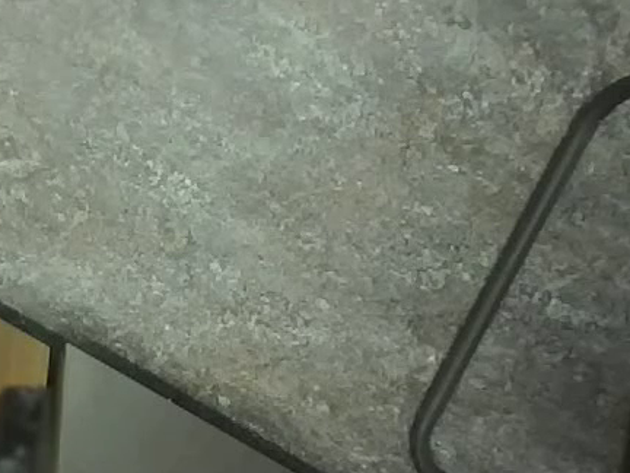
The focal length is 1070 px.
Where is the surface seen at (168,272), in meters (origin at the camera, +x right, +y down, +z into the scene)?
(-0.176, 0.043, 1.275)

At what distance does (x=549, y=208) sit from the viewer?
1.344 metres

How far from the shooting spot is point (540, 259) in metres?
1.366

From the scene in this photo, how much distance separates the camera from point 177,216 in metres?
1.261

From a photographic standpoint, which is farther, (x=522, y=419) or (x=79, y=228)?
(x=522, y=419)

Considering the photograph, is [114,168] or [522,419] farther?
[522,419]

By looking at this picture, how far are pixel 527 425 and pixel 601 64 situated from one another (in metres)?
0.454

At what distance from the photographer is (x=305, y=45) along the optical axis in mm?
1242

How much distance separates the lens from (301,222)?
129.3 cm

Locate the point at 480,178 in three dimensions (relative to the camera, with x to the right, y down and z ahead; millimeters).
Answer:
(189, -67, 1324)

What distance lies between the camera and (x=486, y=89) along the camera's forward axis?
1.298 m

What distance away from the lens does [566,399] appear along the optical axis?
1425 millimetres

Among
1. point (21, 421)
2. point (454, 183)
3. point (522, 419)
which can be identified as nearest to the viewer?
point (21, 421)

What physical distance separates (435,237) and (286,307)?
0.642 feet

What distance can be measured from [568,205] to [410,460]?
370mm

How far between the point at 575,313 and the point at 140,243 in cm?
54.4

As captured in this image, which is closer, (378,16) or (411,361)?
(378,16)

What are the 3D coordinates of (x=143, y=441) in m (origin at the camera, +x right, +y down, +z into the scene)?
(-0.168, 0.202, 1.037)

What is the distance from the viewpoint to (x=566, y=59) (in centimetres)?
130.6

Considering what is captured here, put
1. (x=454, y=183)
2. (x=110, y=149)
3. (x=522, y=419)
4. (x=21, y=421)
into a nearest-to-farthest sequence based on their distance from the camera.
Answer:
(x=21, y=421) < (x=110, y=149) < (x=454, y=183) < (x=522, y=419)

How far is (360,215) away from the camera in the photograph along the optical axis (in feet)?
4.285

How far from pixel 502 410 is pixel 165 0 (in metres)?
0.665

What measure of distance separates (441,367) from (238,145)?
15.09 inches
